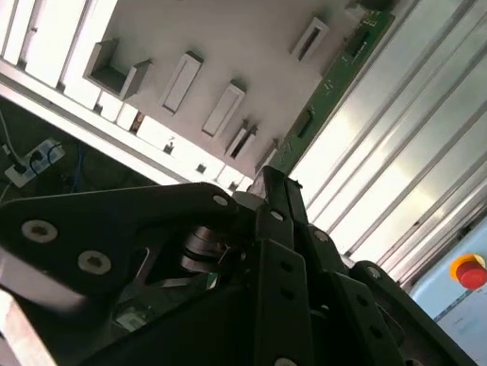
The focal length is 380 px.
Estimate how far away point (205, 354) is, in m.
0.069
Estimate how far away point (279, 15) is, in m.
0.321
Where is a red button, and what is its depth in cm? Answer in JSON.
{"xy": [473, 276], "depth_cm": 38.7}
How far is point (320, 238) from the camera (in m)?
0.129
